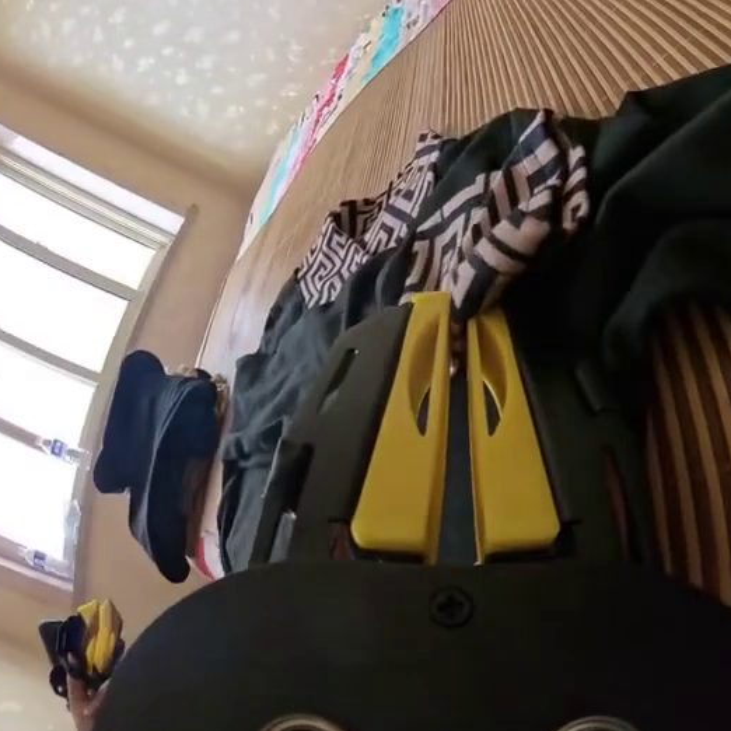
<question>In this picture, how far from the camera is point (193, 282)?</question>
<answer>242 cm, roughly.</answer>
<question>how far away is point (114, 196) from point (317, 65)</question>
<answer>I'd say 166 cm.</answer>
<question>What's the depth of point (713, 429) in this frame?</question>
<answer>About 12 cm from the camera.</answer>
